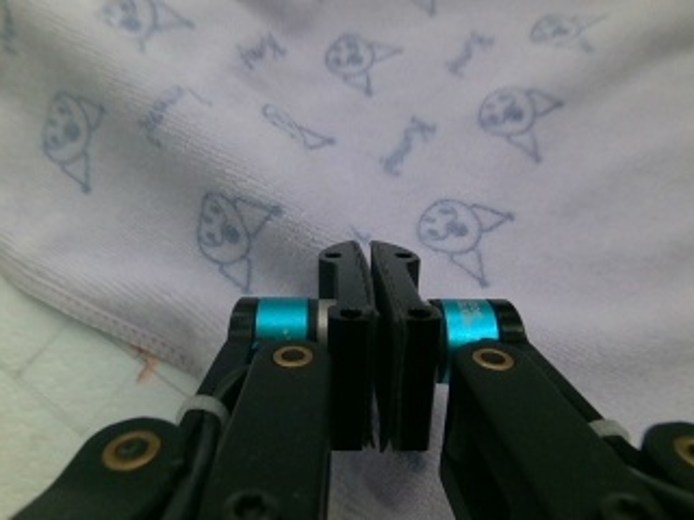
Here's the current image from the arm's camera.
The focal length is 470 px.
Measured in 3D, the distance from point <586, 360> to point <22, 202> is 13.8 cm.
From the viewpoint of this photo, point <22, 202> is 11.1 cm away.
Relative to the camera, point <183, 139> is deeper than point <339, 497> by 2.4 cm.
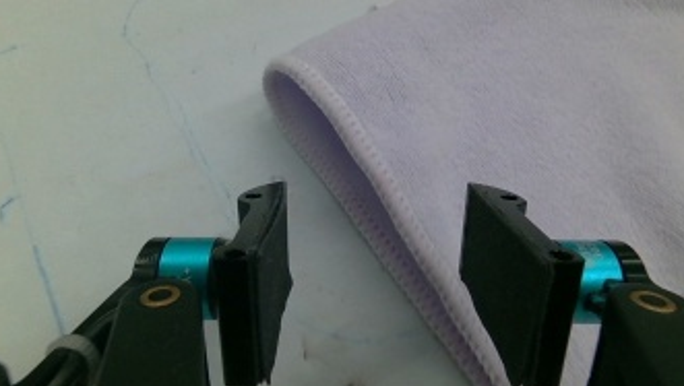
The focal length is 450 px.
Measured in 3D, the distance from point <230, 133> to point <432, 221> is 7.3 cm.
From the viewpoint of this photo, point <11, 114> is 15.1 cm away.
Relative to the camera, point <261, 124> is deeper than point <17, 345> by 4.0 cm.
